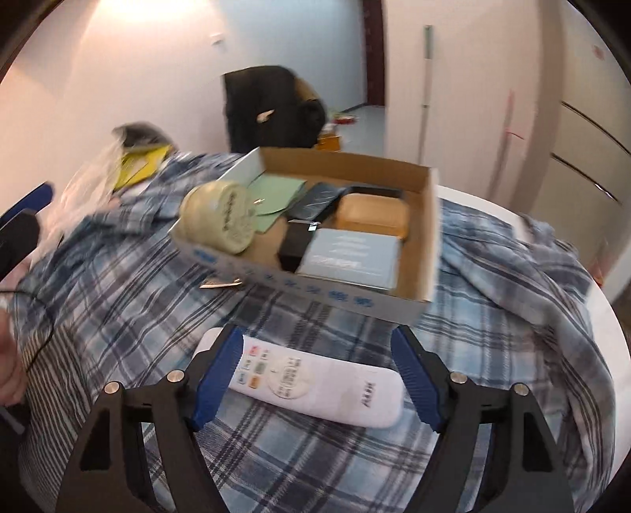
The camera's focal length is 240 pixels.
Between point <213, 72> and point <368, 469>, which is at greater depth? Point <213, 72>.
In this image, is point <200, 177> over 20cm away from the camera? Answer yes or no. Yes.
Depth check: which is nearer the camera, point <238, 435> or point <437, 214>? Point <238, 435>.
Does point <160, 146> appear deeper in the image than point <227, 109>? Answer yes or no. No.
